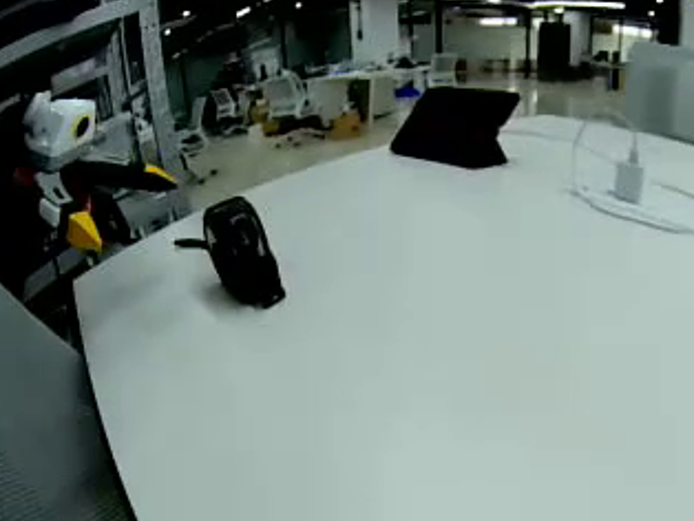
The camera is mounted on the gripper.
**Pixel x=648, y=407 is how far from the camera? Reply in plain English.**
Looking through the camera, pixel x=648, y=407 is about 0.223 meters away.

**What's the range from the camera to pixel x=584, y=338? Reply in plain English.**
From the lens, pixel x=584, y=338 is about 0.290 meters away.

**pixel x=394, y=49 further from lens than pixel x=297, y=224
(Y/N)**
Y

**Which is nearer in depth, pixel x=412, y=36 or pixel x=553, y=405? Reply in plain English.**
Out of pixel x=412, y=36 and pixel x=553, y=405, closest to the camera is pixel x=553, y=405.

